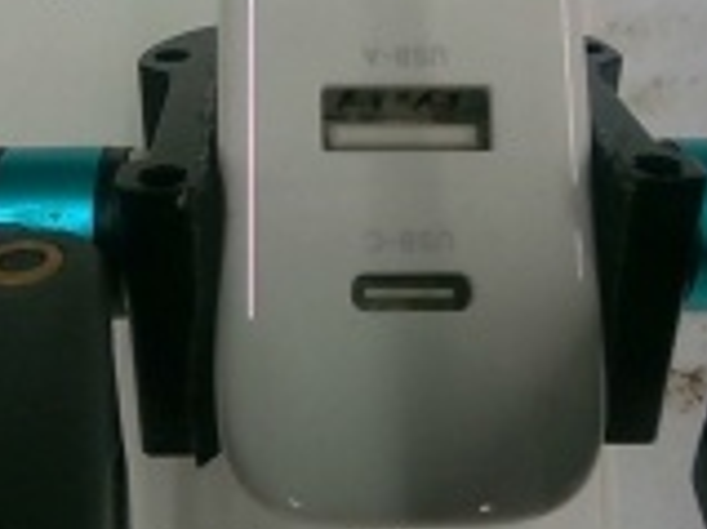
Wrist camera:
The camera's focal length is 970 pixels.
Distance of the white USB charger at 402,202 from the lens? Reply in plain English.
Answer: Measured from the camera, the white USB charger at 402,202 is 3.5 inches away.
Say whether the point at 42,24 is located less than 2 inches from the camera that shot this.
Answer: No.
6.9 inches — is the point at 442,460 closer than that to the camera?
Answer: Yes.
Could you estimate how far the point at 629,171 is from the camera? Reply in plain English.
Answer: By my estimate, the point at 629,171 is 3.3 inches from the camera.
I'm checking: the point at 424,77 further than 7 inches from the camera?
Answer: No.
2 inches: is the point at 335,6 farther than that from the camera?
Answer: Yes.
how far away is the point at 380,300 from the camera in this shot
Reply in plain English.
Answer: From where the picture was taken, the point at 380,300 is about 3.5 inches away.
